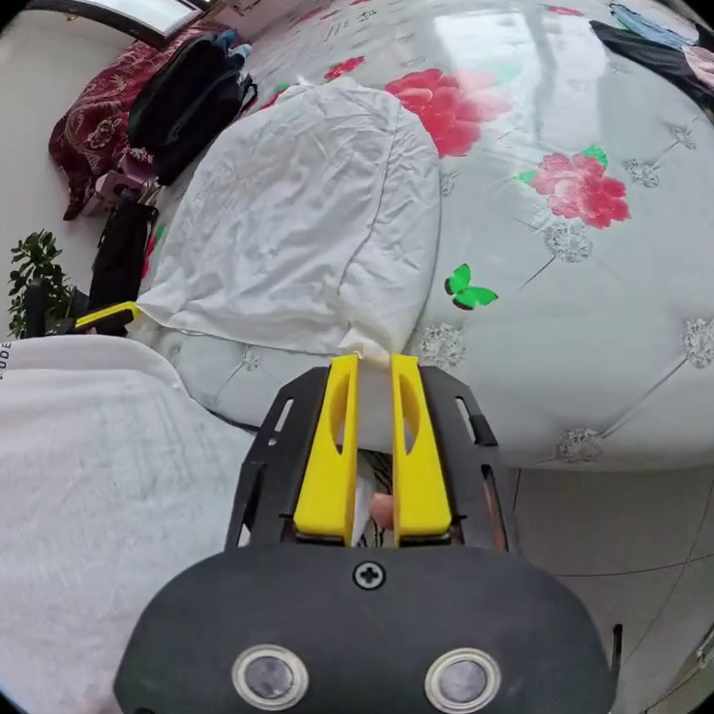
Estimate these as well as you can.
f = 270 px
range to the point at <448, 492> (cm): 6.3
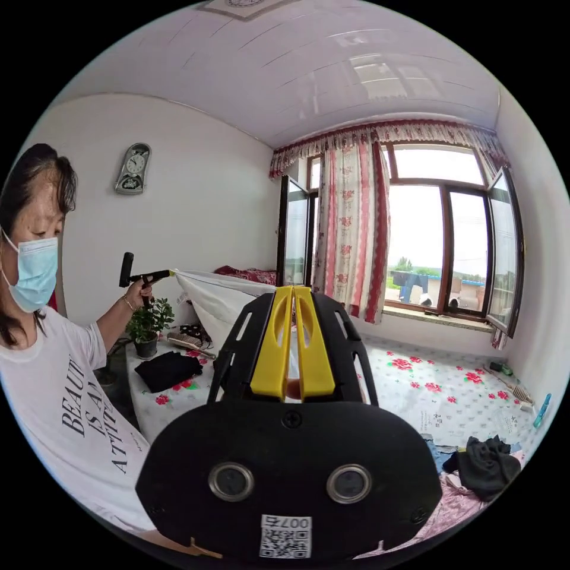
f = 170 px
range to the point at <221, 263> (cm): 198.3
